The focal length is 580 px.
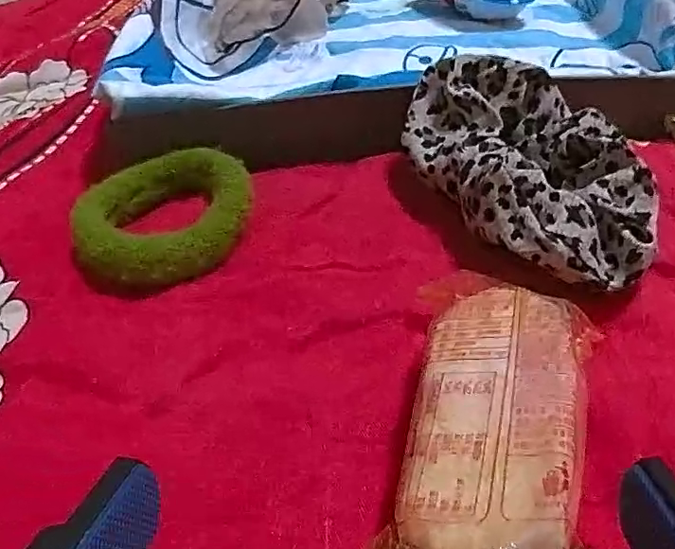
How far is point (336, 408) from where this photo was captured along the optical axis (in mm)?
165

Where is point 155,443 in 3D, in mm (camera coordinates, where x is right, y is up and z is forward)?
(-54, -49, 162)

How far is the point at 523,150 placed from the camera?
0.214 m

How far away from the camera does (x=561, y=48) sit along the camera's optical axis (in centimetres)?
31.2

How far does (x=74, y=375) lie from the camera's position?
183 millimetres

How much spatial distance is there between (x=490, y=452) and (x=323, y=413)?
0.190 feet

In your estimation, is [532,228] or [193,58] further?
[193,58]

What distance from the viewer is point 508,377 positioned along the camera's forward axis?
0.134 m

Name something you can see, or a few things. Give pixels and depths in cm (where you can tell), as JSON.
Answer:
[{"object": "blue-and-white striped cartoon cloth", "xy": [631, 29], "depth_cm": 30.2}, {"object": "crumpled sheer beige scrunchie", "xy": [267, 1], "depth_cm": 33.1}, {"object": "fuzzy green ring scrunchie", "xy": [160, 219]}, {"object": "leopard-print fabric scrunchie", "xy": [532, 167]}, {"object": "long clear-wrapped orange pastry", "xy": [494, 446]}, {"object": "red flowered blanket", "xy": [234, 408], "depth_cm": 17.0}]

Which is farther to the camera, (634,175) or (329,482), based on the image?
(634,175)

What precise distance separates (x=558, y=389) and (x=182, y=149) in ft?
0.644

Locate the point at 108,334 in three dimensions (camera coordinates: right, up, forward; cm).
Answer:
(-8.2, -2.0, 19.6)

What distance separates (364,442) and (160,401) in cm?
6.5

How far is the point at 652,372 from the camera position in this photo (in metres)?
0.158

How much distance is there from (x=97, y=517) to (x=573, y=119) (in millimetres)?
199

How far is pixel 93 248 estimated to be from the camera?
210 mm

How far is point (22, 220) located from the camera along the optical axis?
252 mm

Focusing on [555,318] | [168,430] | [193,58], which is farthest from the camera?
[193,58]
